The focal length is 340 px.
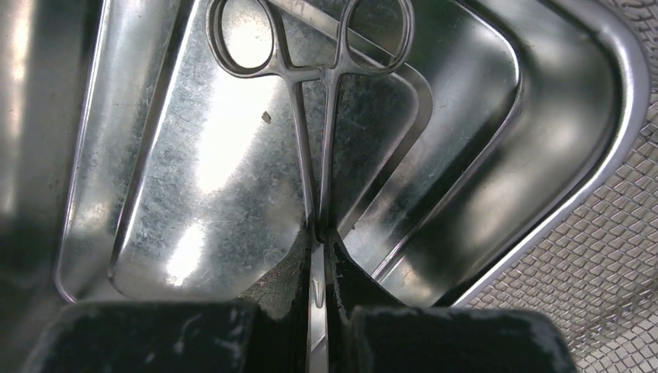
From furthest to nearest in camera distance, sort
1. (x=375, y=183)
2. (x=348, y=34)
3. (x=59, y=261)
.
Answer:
1. (x=59, y=261)
2. (x=375, y=183)
3. (x=348, y=34)

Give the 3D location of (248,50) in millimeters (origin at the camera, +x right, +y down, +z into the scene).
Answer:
(-32, -55, 134)

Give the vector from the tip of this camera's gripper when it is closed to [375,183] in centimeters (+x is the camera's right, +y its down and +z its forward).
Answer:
(2.5, -2.3, 0.3)

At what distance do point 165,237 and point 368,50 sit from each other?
5.46 inches

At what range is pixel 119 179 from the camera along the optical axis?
6.60 inches

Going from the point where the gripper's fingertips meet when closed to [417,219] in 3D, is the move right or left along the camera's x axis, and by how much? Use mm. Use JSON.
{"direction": "right", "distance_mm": 46}

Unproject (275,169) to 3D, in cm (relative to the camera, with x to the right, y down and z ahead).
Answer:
(-2.5, -0.9, 15.3)

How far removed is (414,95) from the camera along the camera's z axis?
0.444ft

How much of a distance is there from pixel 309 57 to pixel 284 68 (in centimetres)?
1.1

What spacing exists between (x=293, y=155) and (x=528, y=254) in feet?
0.384

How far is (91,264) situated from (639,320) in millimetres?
293

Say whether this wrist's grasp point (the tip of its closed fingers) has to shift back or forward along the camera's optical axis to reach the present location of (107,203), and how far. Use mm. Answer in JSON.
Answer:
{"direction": "forward", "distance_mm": 25}

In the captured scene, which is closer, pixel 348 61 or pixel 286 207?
pixel 348 61

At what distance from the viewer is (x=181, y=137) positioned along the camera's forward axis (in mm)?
154

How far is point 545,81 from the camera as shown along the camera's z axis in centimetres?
12.6

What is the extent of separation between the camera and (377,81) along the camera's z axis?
0.135 meters

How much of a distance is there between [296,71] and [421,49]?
0.049 meters

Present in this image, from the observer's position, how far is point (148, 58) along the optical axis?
14.0 cm

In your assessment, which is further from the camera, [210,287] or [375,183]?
[210,287]

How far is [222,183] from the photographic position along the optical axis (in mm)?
161

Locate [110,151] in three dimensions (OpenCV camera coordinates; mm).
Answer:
(-107, -18, 162)

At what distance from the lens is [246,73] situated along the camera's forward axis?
137 mm

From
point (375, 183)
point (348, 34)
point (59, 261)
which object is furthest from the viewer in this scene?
point (59, 261)

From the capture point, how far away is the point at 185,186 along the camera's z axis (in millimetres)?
165

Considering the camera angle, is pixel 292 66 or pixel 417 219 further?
pixel 417 219

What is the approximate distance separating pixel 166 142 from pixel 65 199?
0.229 feet

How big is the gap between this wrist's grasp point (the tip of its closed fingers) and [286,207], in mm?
23
